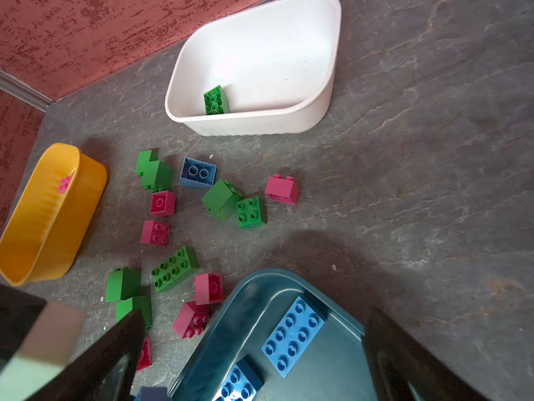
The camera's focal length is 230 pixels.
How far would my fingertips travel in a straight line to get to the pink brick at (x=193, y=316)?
195 mm

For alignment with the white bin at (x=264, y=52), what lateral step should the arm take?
right 28 mm

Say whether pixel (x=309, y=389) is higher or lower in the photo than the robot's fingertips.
lower

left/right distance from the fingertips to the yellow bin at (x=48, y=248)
left 338 mm

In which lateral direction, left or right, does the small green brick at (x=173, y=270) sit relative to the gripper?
left

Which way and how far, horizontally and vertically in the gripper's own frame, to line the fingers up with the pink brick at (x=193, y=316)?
left 64 mm, down 147 mm

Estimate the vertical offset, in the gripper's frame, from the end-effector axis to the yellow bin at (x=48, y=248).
down 160 mm

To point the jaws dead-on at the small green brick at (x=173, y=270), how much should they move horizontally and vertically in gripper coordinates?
left 101 mm, down 135 mm

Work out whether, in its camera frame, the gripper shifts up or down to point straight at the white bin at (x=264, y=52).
up

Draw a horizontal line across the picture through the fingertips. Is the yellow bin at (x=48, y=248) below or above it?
above

